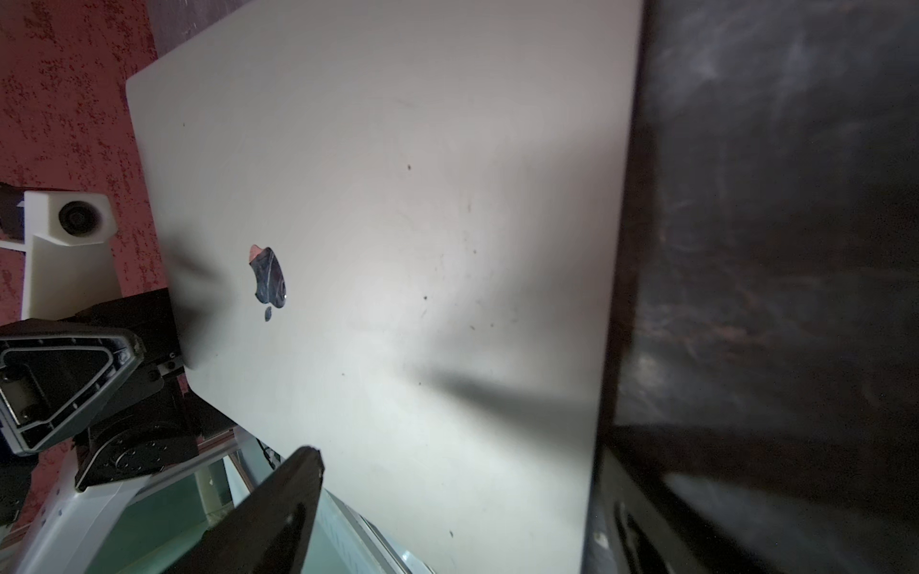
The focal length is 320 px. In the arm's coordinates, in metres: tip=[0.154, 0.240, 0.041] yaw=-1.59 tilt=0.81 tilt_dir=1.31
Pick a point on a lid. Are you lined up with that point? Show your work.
Lid: at (423, 223)
Spot straight below the gripper: (495, 430)
Offset right in the image ≈ -0.023 m
Offset up in the image ≈ 0.064 m
Image right, in the arm's axes = (cos(yaw), sin(yaw)) = (cos(-1.59), sin(-1.59)) = (-0.019, -1.000)
Image up, in the arm's axes = (-sin(yaw), cos(yaw)) = (1.000, -0.019)
Move = offset right × image right + offset up × image up = -0.023 × (-0.019, -1.000) + 0.064 × (1.000, -0.019) = (0.064, 0.022) m
Goal = tip + move = (0.154, 0.240) + (0.064, 0.022) = (0.218, 0.262) m
Length of the move = √(0.064² + 0.022²) = 0.068 m
Lined up (within 0.02 m)? 0.068 ≥ 0.02, so no
